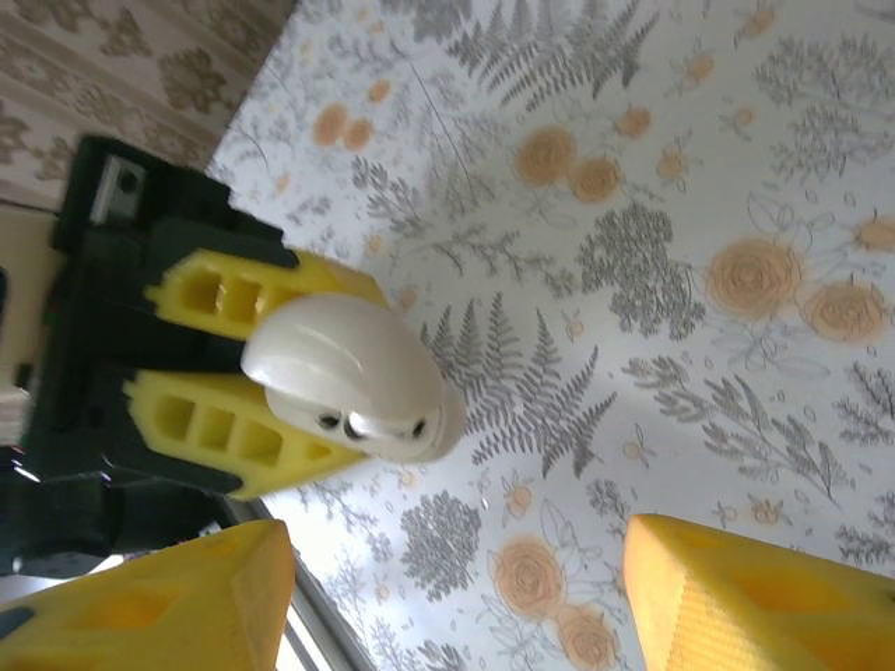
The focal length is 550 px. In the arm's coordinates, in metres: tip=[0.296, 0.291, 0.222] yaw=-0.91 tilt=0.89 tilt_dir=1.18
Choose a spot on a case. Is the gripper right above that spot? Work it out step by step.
Case: at (355, 379)
Where the gripper would land: (681, 513)
Error right in the image ≈ -0.024 m
Error up in the image ≈ 0.031 m
Image right, in the arm's axes = (cos(yaw), sin(yaw)) = (cos(-0.91), sin(-0.91)) = (0.614, -0.790)
Image up, in the arm's axes = (-sin(yaw), cos(yaw)) = (0.790, 0.614)
Move = error right × image right + error up × image up = -0.024 × (0.614, -0.790) + 0.031 × (0.790, 0.614) = (0.010, 0.038) m
Target = tip + move = (0.296, 0.291) + (0.010, 0.038) = (0.306, 0.329) m
Distance to move = √(0.010² + 0.038²) = 0.039 m
Lined up (within 0.02 m)? 0.039 ≥ 0.02, so no
